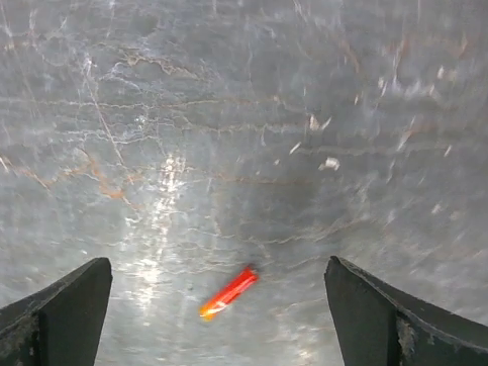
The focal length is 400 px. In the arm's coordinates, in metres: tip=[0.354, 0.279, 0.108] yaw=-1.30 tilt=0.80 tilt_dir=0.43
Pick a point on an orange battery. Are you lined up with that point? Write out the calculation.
Orange battery: pixel (248, 276)
Spot straight below the gripper: (243, 234)
Offset right in the image ≈ 0.003 m
Offset up in the image ≈ -0.025 m
Image right, in the arm's axes = (cos(yaw), sin(yaw)) = (cos(-1.30), sin(-1.30)) = (0.267, -0.964)
Image up, in the arm's axes = (-sin(yaw), cos(yaw)) = (0.964, 0.267)
Move = offset right × image right + offset up × image up = 0.003 × (0.267, -0.964) + (-0.025) × (0.964, 0.267) = (-0.023, -0.010) m
New position = tip + move = (0.354, 0.279) + (-0.023, -0.010) = (0.331, 0.269) m
Length of the move = √((-0.023)² + (-0.010)²) = 0.025 m
Lined up (within 0.02 m)? 0.025 ≥ 0.02, so no
